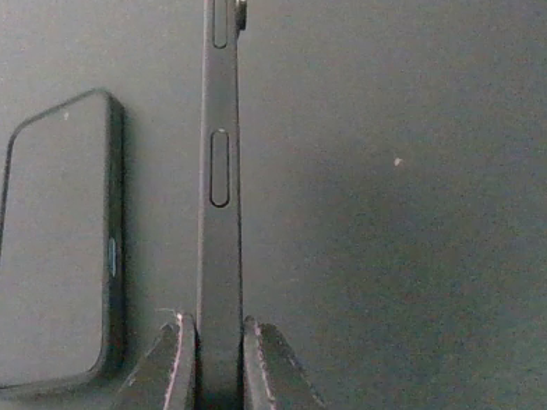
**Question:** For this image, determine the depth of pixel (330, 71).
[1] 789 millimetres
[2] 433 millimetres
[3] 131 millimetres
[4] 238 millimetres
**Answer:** [4] 238 millimetres

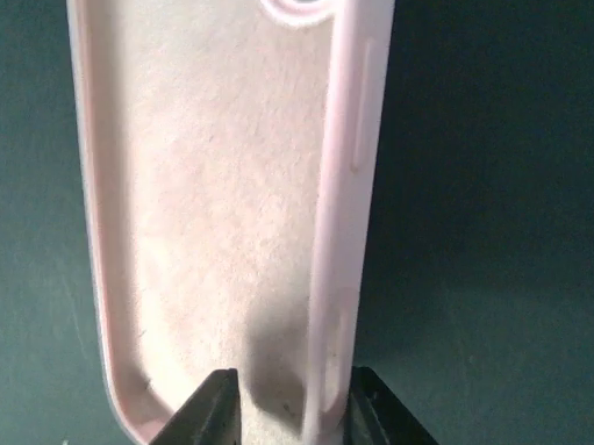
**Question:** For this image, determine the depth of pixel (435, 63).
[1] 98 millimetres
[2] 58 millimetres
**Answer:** [1] 98 millimetres

